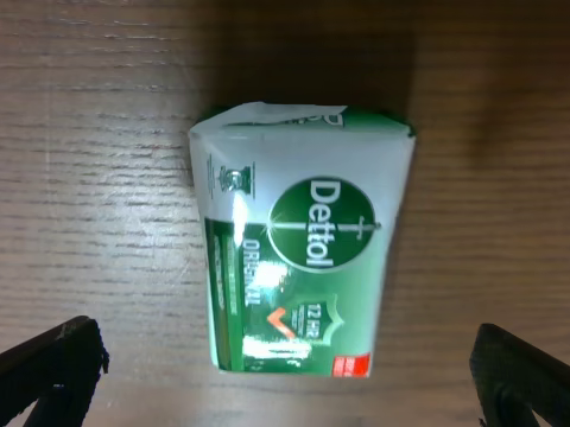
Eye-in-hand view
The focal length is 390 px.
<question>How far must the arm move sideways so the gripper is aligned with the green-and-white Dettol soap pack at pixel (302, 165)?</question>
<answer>0.2 in to the right</answer>
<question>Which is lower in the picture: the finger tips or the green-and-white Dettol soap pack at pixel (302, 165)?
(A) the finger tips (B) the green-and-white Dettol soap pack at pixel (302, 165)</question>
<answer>A</answer>
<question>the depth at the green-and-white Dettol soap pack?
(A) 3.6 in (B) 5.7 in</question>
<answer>A</answer>
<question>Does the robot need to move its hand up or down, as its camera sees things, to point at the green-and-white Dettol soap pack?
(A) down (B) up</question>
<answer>B</answer>
